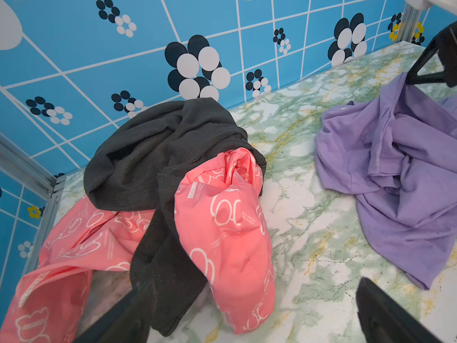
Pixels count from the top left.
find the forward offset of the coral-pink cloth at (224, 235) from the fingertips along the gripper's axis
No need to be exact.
I'd say 0.09m.

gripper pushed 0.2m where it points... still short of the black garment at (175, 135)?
Yes

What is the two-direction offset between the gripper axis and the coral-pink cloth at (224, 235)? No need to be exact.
Move 0.03m left and 0.05m down.

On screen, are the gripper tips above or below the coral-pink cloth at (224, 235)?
In the image, the gripper tips are below the coral-pink cloth at (224, 235).

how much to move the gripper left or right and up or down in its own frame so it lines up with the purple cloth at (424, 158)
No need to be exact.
Go 0.28m right and 0.05m down.

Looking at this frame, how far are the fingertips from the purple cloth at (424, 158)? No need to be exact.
About 0.37m from the purple cloth at (424, 158).

